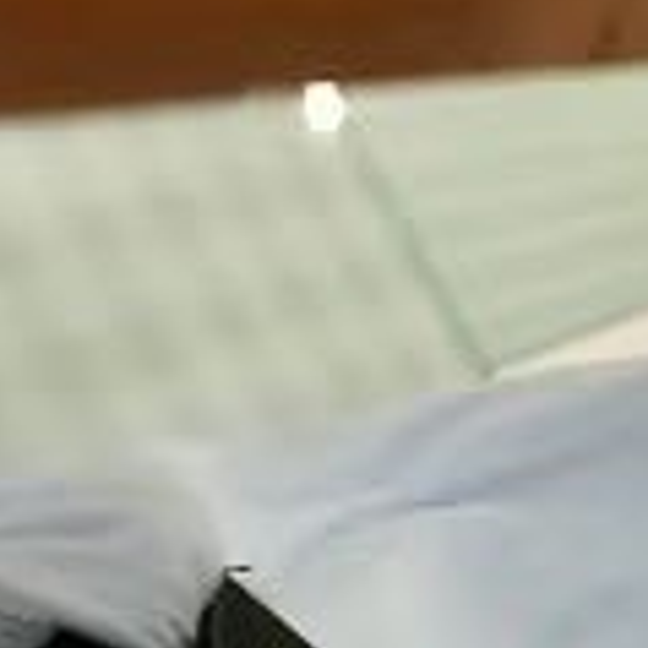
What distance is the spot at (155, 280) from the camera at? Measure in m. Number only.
0.854

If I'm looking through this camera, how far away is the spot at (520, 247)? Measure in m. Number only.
1.170

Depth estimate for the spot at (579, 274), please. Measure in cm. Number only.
121.0

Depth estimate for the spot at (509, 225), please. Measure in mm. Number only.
1179

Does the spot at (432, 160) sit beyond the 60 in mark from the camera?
nope

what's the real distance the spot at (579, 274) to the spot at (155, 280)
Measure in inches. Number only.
19.4

